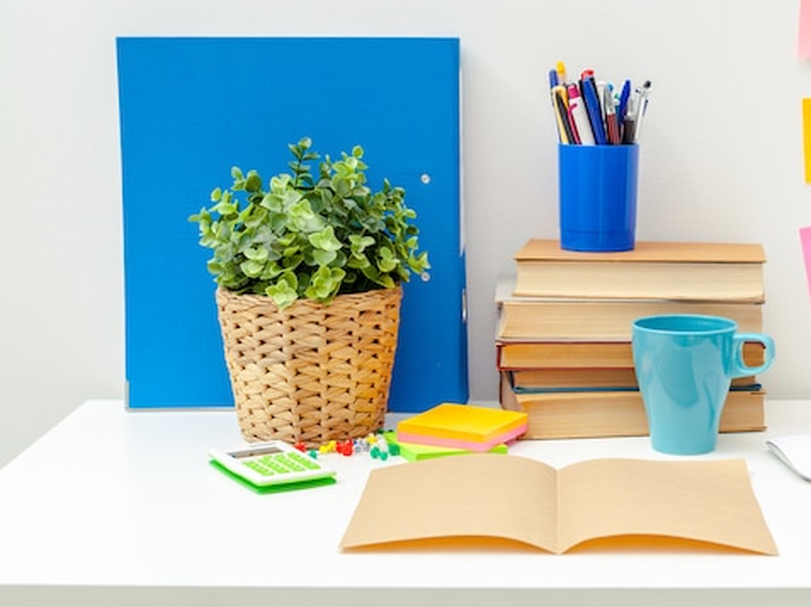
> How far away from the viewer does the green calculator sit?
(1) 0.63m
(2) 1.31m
(2)
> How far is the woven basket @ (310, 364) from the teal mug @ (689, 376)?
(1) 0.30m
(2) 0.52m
(1)
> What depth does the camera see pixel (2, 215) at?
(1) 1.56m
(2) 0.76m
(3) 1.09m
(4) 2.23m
(1)
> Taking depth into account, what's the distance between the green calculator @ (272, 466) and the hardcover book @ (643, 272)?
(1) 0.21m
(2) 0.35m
(2)
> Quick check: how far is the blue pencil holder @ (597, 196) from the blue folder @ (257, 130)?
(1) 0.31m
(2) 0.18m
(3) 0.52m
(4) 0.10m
(1)
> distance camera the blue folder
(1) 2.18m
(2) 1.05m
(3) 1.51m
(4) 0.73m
(3)
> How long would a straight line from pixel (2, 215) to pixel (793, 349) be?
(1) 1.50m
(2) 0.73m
(2)
